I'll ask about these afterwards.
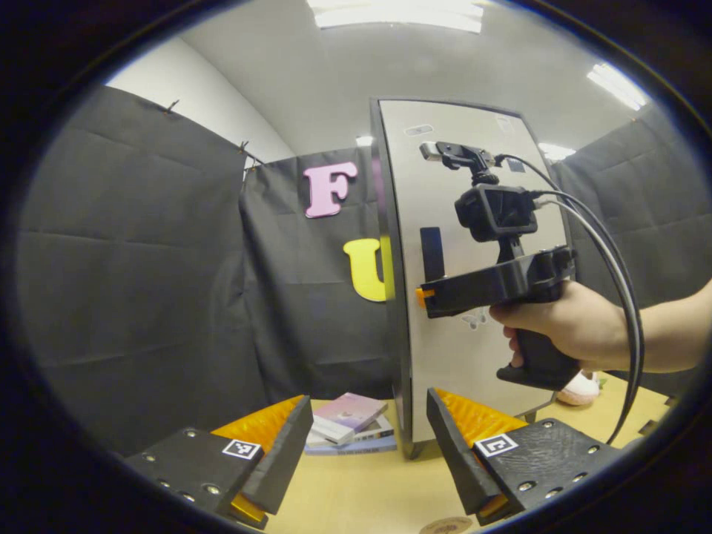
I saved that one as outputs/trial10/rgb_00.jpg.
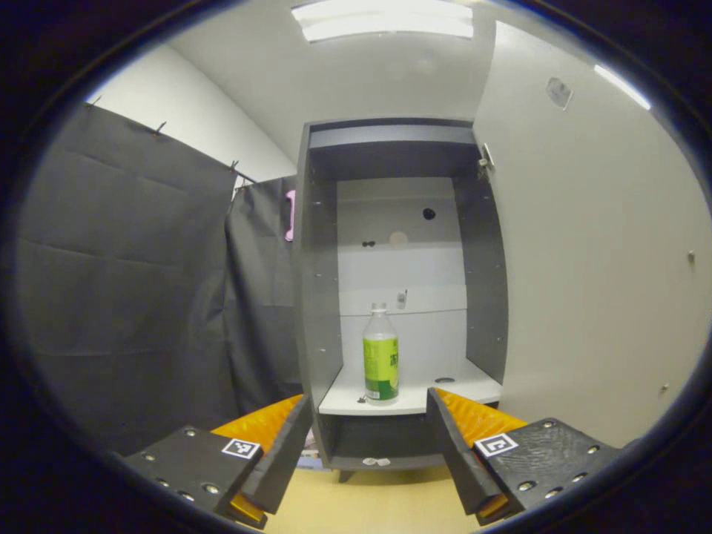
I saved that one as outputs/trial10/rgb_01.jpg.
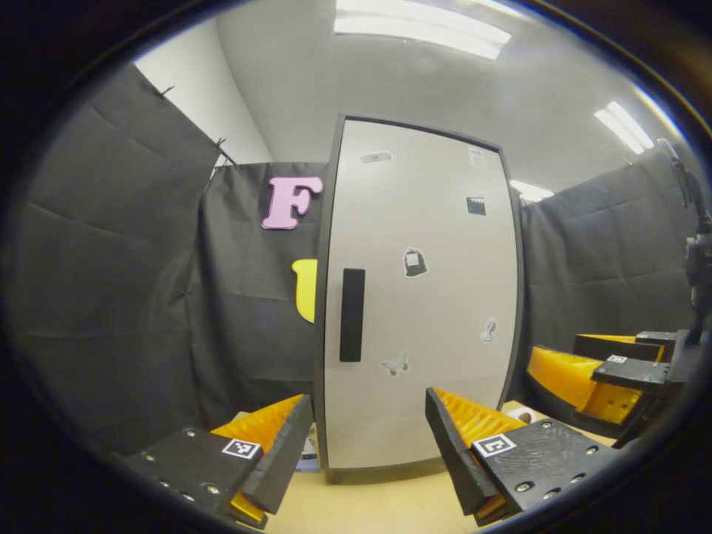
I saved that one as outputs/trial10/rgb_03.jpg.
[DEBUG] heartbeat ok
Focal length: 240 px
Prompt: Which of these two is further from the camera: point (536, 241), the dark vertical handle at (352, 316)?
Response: point (536, 241)

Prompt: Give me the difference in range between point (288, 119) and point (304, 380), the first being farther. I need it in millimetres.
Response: about 1204 mm

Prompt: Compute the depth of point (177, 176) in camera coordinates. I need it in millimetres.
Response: about 845 mm

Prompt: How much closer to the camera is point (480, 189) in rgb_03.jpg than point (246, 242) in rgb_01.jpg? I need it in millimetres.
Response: 770 mm

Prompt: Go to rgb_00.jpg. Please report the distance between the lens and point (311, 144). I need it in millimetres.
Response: about 2883 mm

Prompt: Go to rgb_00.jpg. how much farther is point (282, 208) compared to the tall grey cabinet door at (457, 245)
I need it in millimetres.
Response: about 820 mm

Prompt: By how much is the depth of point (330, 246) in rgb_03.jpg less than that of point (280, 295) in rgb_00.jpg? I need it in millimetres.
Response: 691 mm

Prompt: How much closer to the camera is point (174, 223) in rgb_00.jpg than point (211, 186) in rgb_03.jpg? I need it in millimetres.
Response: 358 mm

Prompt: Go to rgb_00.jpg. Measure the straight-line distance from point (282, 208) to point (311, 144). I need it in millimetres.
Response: about 2307 mm

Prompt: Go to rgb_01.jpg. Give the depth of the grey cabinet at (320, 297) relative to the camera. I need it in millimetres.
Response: about 513 mm

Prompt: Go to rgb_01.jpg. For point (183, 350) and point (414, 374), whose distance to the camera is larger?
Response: point (183, 350)

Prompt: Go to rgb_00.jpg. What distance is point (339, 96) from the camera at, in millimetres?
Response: about 1892 mm

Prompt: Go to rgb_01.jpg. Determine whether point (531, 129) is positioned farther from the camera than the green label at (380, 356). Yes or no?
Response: no

